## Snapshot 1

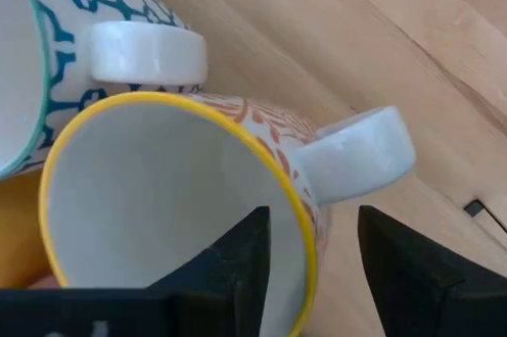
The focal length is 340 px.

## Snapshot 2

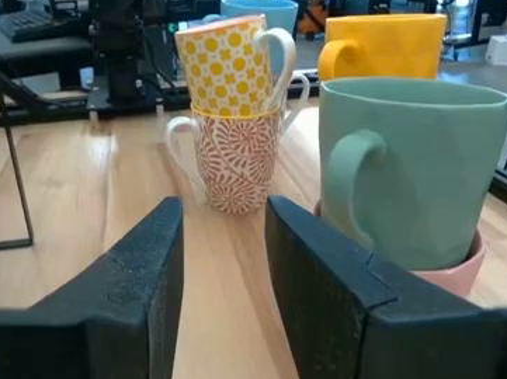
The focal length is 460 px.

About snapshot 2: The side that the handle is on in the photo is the right.
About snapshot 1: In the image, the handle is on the left.
